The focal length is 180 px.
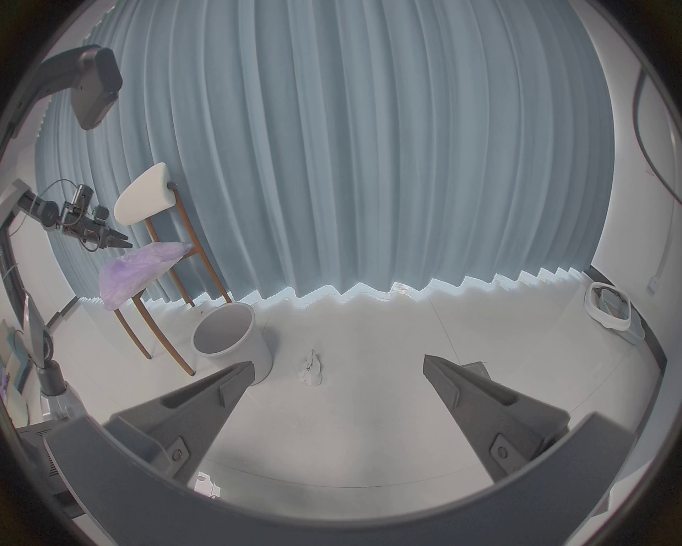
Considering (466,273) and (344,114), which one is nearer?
(344,114)

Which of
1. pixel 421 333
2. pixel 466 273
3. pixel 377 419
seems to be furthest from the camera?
pixel 466 273

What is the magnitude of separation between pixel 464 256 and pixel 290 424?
992 mm

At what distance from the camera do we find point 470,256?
80.3 cm

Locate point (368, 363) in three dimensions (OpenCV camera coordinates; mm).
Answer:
(103, 325, 618)

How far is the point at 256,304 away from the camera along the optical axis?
3.186 feet

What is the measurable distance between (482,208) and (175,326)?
1.753 metres

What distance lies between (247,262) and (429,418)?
3.133 feet

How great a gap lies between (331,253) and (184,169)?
0.758 m

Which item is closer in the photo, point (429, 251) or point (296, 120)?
point (296, 120)

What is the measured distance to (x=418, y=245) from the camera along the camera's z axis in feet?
2.570

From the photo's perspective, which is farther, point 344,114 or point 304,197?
point 304,197

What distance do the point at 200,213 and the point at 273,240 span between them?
37.3 cm

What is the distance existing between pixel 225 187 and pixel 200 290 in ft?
2.456

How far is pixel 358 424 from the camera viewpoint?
1.461ft

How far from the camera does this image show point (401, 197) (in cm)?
67.8

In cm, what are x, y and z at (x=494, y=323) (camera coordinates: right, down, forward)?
(68.7, 22.3, 65.3)

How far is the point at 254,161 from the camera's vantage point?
0.644 m

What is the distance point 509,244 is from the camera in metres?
0.771

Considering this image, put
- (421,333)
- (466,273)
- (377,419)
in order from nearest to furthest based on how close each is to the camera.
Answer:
(377,419)
(421,333)
(466,273)

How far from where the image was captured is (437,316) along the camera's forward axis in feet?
2.462

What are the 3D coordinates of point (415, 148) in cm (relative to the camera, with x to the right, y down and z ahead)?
(27.7, -46.0, 56.6)

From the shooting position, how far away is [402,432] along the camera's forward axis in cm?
40.8
